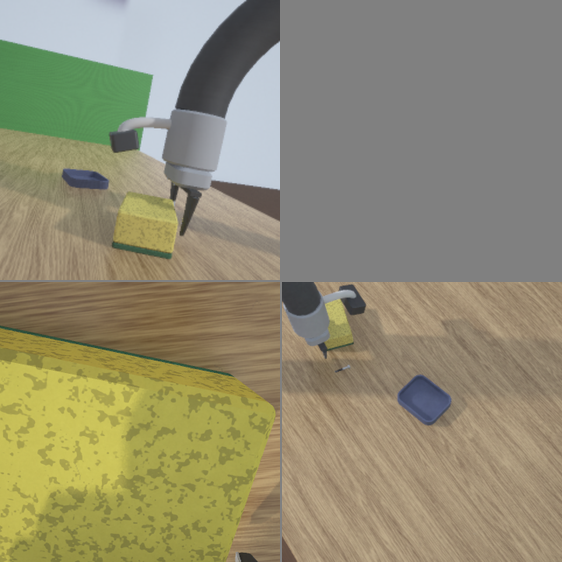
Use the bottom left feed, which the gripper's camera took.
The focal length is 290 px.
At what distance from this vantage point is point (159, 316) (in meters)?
0.091

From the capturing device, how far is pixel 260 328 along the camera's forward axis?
0.294ft

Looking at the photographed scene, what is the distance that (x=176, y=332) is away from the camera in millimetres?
92

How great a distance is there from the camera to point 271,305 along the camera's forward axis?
87mm

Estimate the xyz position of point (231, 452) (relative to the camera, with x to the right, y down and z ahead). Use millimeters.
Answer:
(20, 7, 60)

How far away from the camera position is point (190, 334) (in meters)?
0.092

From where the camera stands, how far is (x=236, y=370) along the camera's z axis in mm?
94

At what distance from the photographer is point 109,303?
0.300 feet

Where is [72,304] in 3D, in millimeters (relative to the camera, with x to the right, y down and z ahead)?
(-21, -37, 93)

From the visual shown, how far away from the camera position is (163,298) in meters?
0.089

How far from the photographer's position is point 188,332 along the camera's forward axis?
0.302 ft
